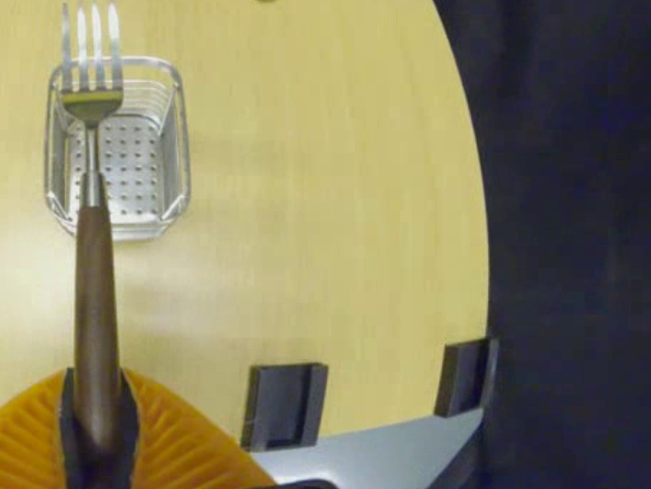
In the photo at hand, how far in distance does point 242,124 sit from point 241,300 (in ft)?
0.485

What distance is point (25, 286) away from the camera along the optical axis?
25.5 cm

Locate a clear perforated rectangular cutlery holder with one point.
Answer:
[115,146]

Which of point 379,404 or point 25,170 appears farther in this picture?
point 379,404

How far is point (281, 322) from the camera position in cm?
32.8

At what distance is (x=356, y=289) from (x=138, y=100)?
222mm

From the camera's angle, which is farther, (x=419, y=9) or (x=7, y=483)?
(x=419, y=9)

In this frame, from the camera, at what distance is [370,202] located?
374mm

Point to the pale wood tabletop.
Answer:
(333, 192)

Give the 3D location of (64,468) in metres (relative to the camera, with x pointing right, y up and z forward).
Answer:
(-0.047, -0.058, 0.078)

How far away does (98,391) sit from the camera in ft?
0.349

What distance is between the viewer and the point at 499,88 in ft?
2.439

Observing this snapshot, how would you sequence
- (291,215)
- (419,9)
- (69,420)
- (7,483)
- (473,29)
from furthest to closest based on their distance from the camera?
(473,29) > (419,9) > (291,215) > (69,420) > (7,483)

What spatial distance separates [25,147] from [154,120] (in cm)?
9.6

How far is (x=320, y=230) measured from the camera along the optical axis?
351 millimetres

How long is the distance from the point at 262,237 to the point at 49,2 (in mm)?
282

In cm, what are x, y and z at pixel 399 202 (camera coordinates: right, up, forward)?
(6.4, 3.7, 38.7)

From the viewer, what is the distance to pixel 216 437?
103mm

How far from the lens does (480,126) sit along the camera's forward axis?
77.2 centimetres
